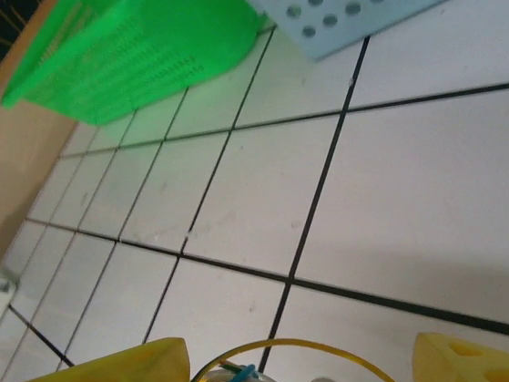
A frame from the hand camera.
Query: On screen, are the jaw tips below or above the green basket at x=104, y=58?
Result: In the picture, the jaw tips are below the green basket at x=104, y=58.
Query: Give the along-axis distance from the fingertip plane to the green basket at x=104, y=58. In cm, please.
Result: About 25.6 centimetres, forward only.
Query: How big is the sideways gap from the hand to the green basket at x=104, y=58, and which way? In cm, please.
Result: Should be 15.8 centimetres to the left.
